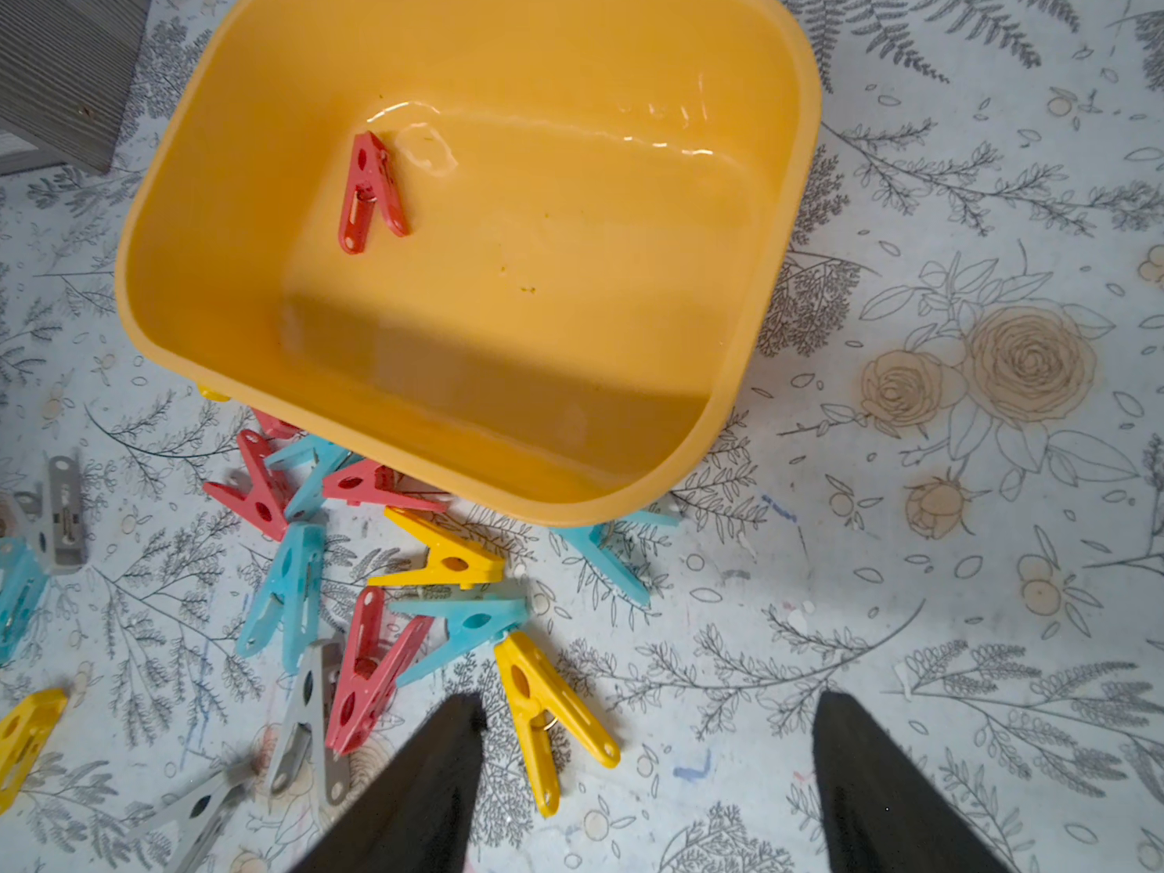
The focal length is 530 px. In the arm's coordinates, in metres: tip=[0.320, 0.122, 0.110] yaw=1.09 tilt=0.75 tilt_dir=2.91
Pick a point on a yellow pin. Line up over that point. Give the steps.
Yellow pin: at (538, 690)
Spot straight below the gripper: (713, 649)
Error right in the picture ≈ -0.061 m
Error up in the picture ≈ -0.014 m
Picture right, in the arm's axes = (cos(yaw), sin(yaw)) = (cos(1.09), sin(1.09)) = (0.462, 0.887)
Picture up, in the arm's axes = (-sin(yaw), cos(yaw)) = (-0.887, 0.462)
Move = error right * picture right + error up * picture up = -0.061 * (0.462, 0.887) + (-0.014) * (-0.887, 0.462) = (-0.016, -0.061) m
Goal = tip + move = (0.320, 0.122) + (-0.016, -0.061) = (0.304, 0.061) m
Distance to move = sqrt((-0.016)^2 + (-0.061)^2) = 0.063 m
Lined up already (within 0.02 m)? 0.063 >= 0.02, so no
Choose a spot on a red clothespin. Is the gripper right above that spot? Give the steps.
Red clothespin: at (370, 178)
Spot straight below the gripper: (713, 649)
Error right in the picture ≈ -0.153 m
Error up in the picture ≈ 0.191 m
Picture right, in the arm's axes = (cos(yaw), sin(yaw)) = (cos(1.09), sin(1.09)) = (0.462, 0.887)
Picture up, in the arm's axes = (-sin(yaw), cos(yaw)) = (-0.887, 0.462)
Move = error right * picture right + error up * picture up = -0.153 * (0.462, 0.887) + 0.191 * (-0.887, 0.462) = (-0.240, -0.047) m
Goal = tip + move = (0.320, 0.122) + (-0.240, -0.047) = (0.080, 0.075) m
Distance to move = sqrt((-0.240)^2 + (-0.047)^2) = 0.245 m
Lined up (within 0.02 m)? 0.245 >= 0.02, so no
